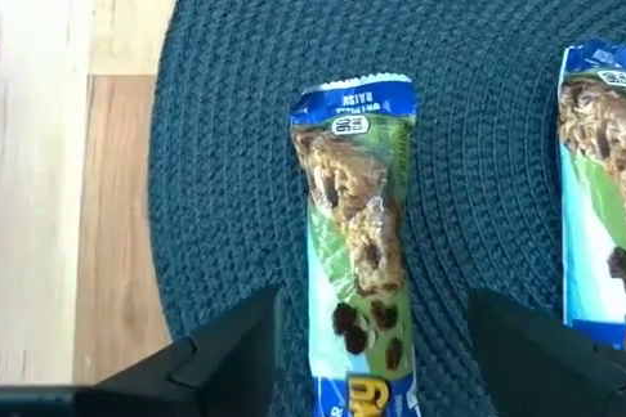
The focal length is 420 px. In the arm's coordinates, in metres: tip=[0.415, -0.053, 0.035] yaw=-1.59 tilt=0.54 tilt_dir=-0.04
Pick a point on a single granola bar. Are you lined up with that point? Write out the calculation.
Single granola bar: at (357, 269)
Where the gripper would land: (383, 308)
Error right in the picture ≈ -0.007 m
Error up in the picture ≈ 0.011 m
Picture right, in the arm's axes = (cos(yaw), sin(yaw)) = (cos(-1.59), sin(-1.59)) = (-0.019, -1.000)
Picture up, in the arm's axes = (-sin(yaw), cos(yaw)) = (1.000, -0.019)
Move = error right · picture right + error up · picture up = -0.007 · (-0.019, -1.000) + 0.011 · (1.000, -0.019) = (0.011, 0.007) m
New position = tip + move = (0.415, -0.053) + (0.011, 0.007) = (0.426, -0.046) m
Length of the move = √(0.011² + 0.007²) = 0.013 m
Lined up (within 0.02 m)? 0.013 < 0.02, so yes
